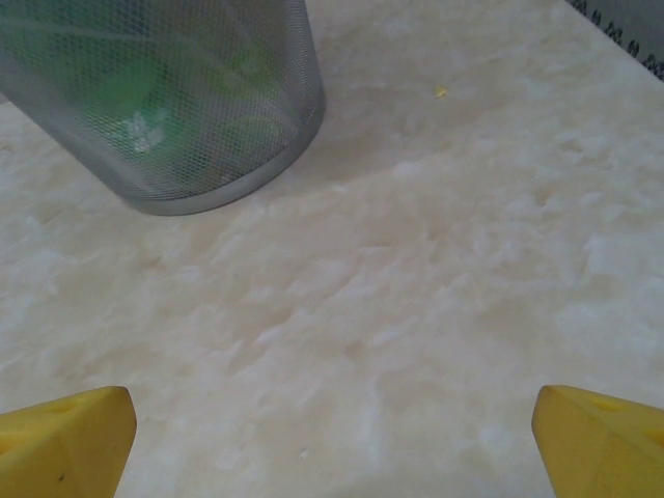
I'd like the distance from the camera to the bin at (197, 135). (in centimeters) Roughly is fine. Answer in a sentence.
The bin at (197, 135) lies at roughly 26 centimeters from the camera.
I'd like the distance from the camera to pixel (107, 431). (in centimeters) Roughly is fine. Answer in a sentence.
Pixel (107, 431) is at a depth of 8 centimeters.
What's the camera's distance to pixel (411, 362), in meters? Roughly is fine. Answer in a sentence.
From where the picture was taken, pixel (411, 362) is about 0.21 meters away.
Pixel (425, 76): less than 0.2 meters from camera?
No
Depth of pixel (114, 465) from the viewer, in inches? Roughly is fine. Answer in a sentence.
Pixel (114, 465) lies at roughly 3 inches from the camera.
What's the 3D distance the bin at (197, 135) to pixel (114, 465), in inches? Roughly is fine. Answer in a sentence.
The Euclidean distance from the bin at (197, 135) to pixel (114, 465) measures 9 inches.
